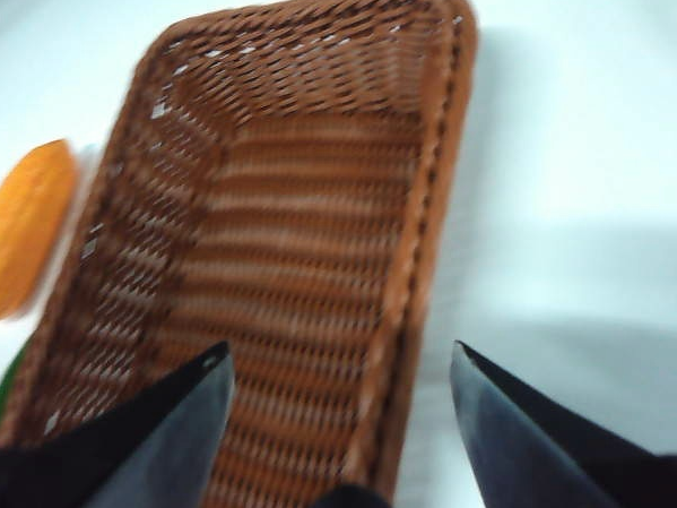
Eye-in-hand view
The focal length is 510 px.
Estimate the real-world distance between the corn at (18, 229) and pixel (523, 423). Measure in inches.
13.3 in
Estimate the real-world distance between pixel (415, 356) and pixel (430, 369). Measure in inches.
2.3 in
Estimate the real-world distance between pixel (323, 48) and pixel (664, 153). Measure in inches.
6.6 in
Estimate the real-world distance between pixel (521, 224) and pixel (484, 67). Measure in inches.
3.8 in
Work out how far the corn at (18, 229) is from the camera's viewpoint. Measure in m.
0.328 m
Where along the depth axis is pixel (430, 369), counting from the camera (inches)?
9.4 in
